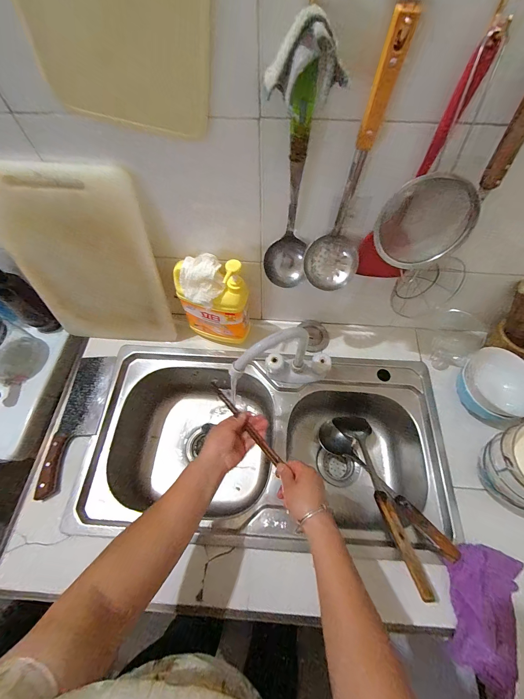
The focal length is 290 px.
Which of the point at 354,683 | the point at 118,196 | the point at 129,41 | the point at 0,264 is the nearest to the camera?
the point at 354,683

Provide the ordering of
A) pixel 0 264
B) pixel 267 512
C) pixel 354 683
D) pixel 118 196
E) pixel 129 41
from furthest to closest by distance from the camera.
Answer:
pixel 0 264 → pixel 267 512 → pixel 118 196 → pixel 129 41 → pixel 354 683

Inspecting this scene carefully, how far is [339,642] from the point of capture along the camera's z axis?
0.324 metres

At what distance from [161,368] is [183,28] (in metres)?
0.596

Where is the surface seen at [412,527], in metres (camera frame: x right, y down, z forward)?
(0.285, 0.339, 0.558)

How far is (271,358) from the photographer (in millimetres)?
642

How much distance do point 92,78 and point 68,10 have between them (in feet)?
0.188

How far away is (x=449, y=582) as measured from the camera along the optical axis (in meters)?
0.502

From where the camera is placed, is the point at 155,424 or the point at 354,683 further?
the point at 155,424

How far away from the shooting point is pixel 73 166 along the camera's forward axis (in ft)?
1.436

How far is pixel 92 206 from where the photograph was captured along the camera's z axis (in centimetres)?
49.8

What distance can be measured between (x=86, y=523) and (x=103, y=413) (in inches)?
8.37

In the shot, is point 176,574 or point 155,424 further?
point 155,424

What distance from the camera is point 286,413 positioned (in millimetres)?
665

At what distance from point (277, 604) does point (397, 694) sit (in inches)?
10.23

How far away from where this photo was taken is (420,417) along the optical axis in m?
0.652

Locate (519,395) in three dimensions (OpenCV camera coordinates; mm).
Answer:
(527, 94, 601)

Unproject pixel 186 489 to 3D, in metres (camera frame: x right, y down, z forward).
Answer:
(-0.111, 0.206, 0.431)

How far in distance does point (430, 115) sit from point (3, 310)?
947 mm

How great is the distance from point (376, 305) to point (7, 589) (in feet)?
3.080

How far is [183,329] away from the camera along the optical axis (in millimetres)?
736

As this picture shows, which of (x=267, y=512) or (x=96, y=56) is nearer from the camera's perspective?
(x=96, y=56)

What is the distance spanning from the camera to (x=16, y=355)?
0.743 meters
